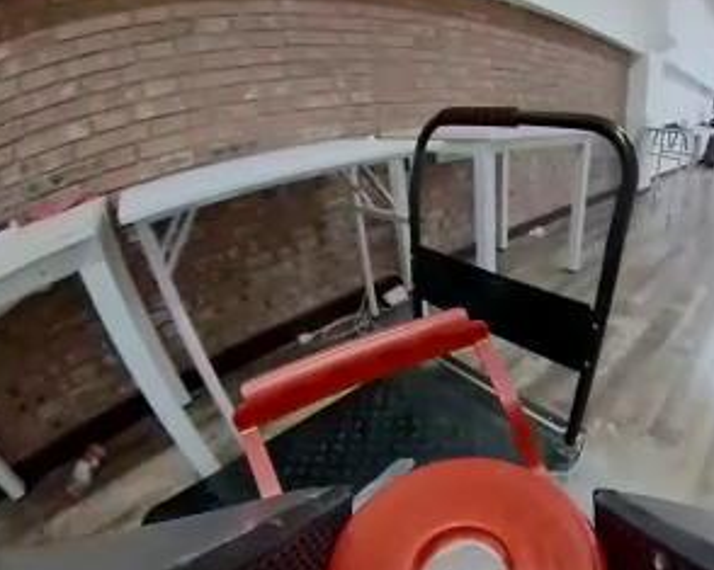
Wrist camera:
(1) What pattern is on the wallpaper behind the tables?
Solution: It's a brick wall, not wallpaper.
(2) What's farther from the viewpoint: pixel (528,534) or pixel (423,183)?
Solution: pixel (423,183)
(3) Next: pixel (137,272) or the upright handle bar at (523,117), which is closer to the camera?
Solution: the upright handle bar at (523,117)
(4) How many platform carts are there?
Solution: There is one platform cart.
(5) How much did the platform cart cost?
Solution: The photo doesn't show what the cart cost.
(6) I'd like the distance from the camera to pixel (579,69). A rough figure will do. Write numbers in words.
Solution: two hundred eleven centimetres
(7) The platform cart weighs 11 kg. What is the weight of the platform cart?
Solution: 11 kg
